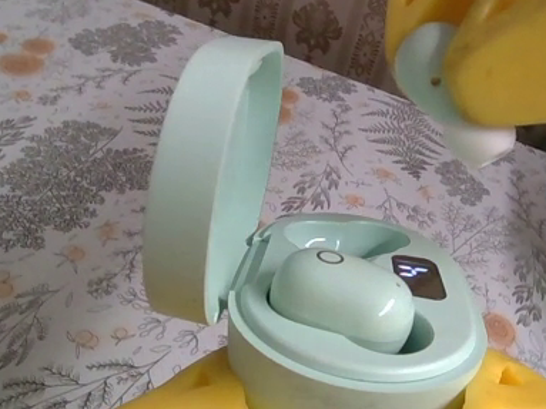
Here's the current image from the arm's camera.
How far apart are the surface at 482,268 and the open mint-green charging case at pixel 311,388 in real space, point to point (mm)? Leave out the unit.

417

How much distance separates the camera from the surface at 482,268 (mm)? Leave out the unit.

449

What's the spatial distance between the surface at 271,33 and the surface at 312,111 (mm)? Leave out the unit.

202

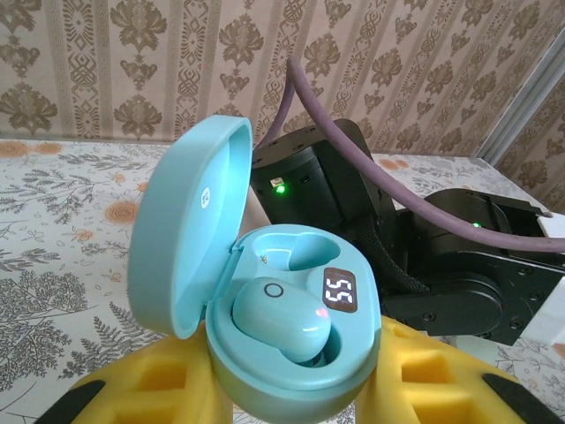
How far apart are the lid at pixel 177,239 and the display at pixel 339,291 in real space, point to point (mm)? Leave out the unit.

45

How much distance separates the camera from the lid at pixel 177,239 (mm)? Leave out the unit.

52

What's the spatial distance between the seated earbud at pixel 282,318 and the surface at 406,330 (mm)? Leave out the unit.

31

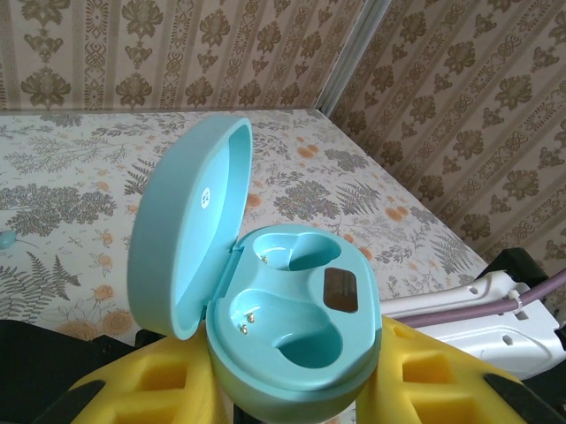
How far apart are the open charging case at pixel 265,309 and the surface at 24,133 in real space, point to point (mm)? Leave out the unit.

580

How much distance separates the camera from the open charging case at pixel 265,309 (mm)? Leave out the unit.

79

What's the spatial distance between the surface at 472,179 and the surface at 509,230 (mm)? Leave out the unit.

139

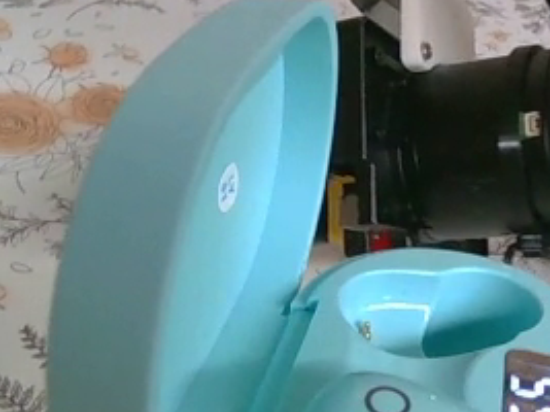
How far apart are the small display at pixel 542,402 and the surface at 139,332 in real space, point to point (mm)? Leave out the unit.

46

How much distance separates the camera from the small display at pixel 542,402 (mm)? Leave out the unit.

80

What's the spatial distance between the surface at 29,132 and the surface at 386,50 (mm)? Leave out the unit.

196

